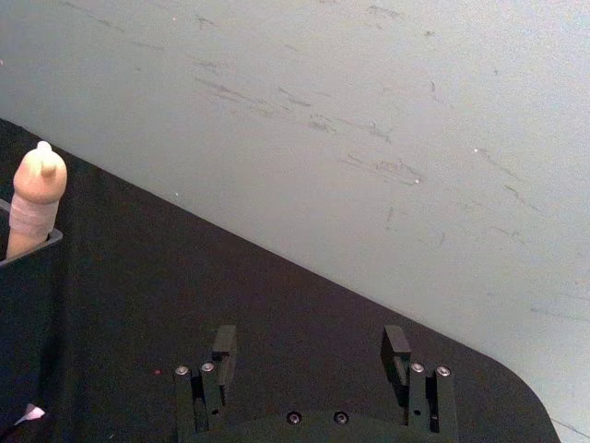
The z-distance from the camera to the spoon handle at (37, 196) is 13.7 centimetres.
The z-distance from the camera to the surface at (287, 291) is 39.8 centimetres.
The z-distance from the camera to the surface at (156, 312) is 31.0 centimetres.
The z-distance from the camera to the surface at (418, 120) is 36.2 centimetres.
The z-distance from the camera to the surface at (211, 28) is 38.6 centimetres.
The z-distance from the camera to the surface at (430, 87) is 34.8 centimetres.
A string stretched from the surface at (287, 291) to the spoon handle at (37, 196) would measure 29.0 centimetres.
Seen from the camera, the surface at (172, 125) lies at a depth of 43.9 centimetres.
